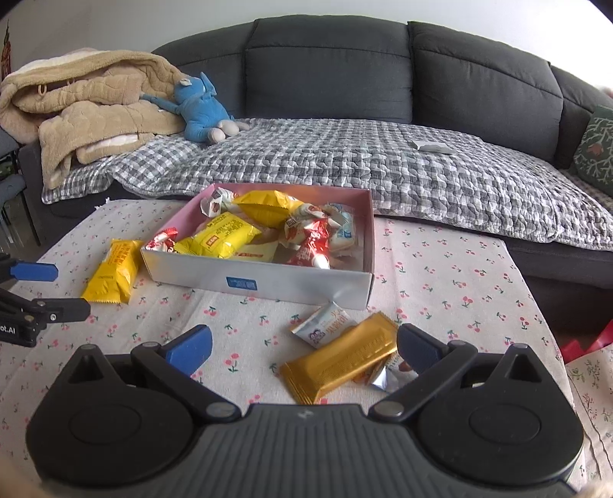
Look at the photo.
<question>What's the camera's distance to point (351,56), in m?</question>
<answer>I'd estimate 0.754 metres.</answer>
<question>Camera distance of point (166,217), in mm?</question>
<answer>455 millimetres, roughly.</answer>
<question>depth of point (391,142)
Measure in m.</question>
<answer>The camera is 0.534 metres from point (391,142).</answer>
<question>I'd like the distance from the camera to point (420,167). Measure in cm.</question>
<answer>Close to 42.5 centimetres.</answer>
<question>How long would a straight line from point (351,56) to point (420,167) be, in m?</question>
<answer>Somewhere around 0.616 metres.</answer>
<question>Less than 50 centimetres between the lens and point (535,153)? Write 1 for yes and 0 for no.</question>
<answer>0</answer>
